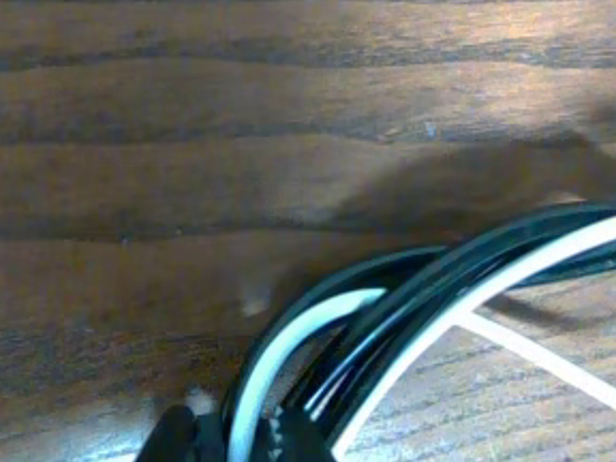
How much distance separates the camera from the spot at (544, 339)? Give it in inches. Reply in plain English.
The depth is 5.0in.
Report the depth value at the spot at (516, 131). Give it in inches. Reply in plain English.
Close to 4.7in.
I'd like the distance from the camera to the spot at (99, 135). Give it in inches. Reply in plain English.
I'd estimate 3.9in.
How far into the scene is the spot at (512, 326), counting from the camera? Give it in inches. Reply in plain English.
It's roughly 4.9in from the lens.
